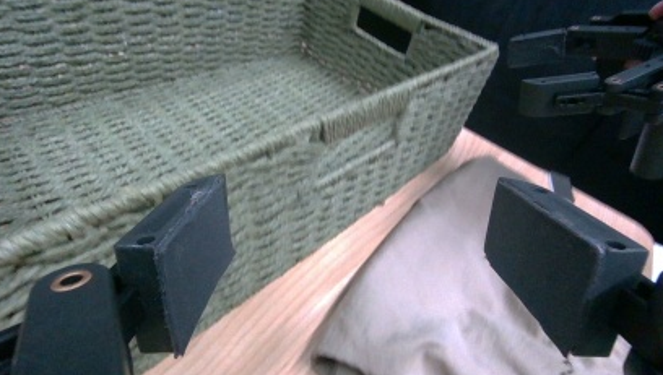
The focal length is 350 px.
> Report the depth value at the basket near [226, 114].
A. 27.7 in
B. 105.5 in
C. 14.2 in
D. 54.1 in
C. 14.2 in
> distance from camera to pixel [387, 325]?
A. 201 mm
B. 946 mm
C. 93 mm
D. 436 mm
A. 201 mm
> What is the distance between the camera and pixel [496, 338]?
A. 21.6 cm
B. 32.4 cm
A. 21.6 cm
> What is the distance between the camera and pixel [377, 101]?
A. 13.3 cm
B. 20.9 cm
B. 20.9 cm
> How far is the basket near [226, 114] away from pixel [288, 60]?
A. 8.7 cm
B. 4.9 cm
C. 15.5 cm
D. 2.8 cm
C. 15.5 cm
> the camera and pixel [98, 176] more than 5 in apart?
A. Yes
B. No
A. Yes
